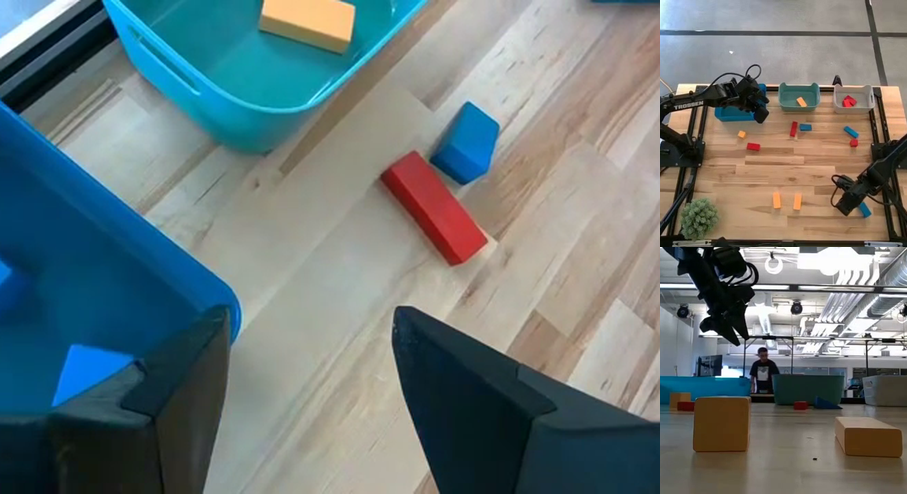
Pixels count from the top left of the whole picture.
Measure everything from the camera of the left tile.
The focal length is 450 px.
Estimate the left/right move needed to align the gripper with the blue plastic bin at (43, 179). 14.3cm left
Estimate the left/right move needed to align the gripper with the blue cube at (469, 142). 11.2cm right
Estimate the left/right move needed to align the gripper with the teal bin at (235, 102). 3.0cm left
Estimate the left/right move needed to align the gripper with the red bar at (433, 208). 8.5cm right
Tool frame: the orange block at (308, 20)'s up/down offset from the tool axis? 9.8cm up
